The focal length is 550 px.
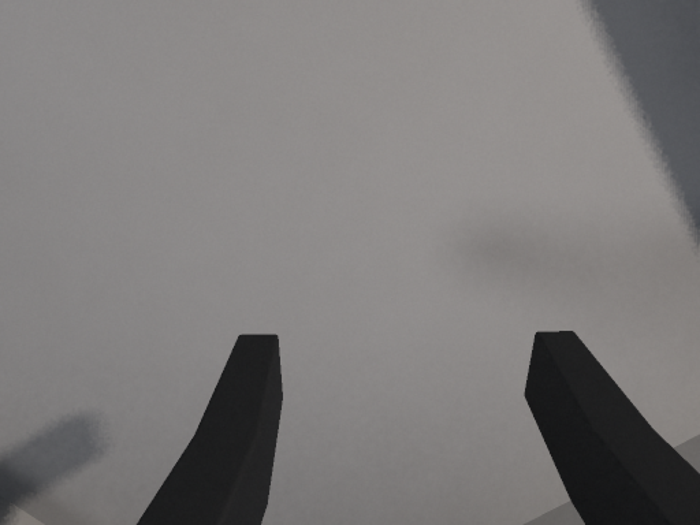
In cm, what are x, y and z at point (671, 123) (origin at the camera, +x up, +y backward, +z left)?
(3.7, -14.4, -8.5)

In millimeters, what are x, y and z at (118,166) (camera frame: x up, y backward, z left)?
(25, -140, 59)

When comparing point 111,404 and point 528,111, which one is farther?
point 111,404

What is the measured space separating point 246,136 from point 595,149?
0.092m

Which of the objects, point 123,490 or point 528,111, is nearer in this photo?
point 528,111

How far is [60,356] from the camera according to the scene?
16.4 centimetres

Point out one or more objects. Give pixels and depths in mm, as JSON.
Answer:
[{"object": "tray", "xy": [339, 242], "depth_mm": 154}]

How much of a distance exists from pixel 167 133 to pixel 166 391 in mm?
82

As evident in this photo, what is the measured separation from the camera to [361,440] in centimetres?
18.7

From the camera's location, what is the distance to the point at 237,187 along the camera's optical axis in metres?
0.145

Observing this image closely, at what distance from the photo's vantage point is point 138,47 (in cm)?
12.8

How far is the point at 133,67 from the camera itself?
130 mm

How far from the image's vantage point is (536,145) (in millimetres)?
145

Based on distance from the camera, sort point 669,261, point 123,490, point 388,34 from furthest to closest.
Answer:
point 123,490 → point 669,261 → point 388,34

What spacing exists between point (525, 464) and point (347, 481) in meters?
0.064

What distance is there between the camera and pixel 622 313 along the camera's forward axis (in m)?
0.170

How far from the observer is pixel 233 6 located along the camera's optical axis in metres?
0.125

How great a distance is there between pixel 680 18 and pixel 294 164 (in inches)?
3.97
